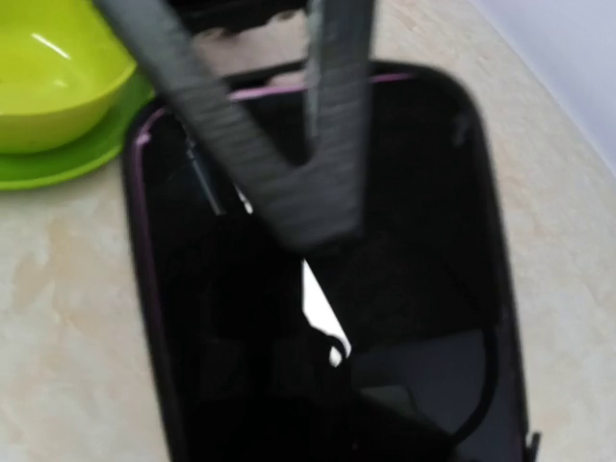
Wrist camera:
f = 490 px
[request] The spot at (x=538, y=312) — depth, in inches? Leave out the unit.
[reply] 12.9
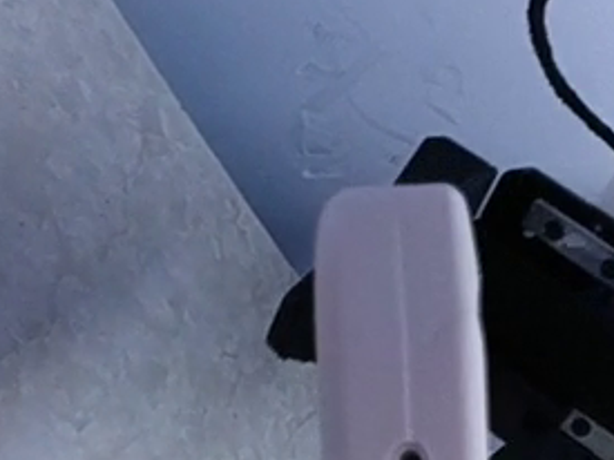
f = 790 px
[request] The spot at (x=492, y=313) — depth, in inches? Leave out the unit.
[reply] 8.5
